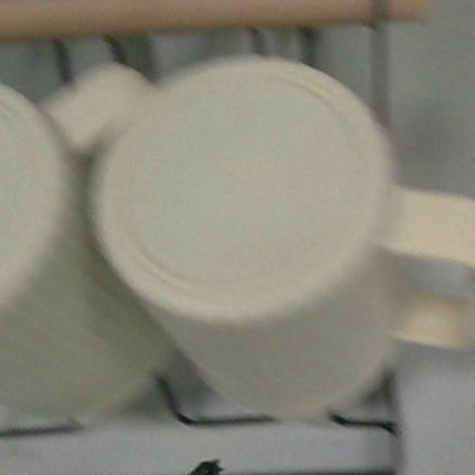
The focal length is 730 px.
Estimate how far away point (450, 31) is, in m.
0.290
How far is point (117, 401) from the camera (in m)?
0.235
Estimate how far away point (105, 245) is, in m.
0.189
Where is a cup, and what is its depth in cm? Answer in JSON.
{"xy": [251, 214], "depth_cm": 18.7}
